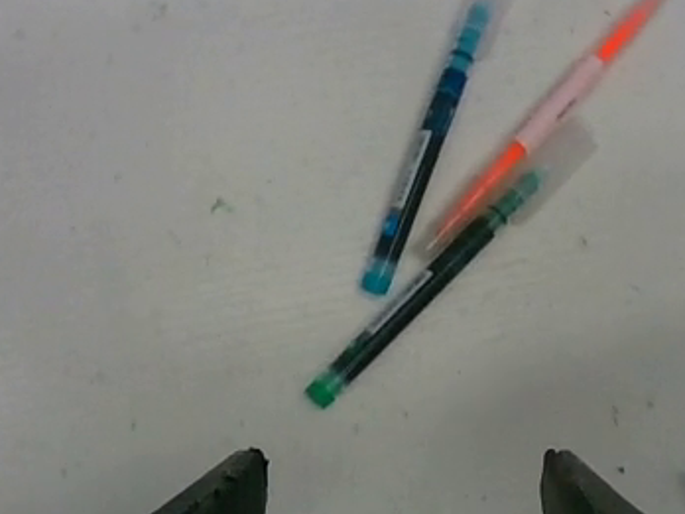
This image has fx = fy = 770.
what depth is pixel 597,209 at Approximately 28.3 centimetres.
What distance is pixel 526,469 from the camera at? Its depth is about 26.2 centimetres.
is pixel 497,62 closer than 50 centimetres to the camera yep
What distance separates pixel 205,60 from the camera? It's 27.2 centimetres away.
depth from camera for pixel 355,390 Close to 25.9 centimetres.
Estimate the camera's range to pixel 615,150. Maybe 28.8 centimetres.
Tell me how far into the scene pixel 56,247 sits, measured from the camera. Roughly 25.5 centimetres.
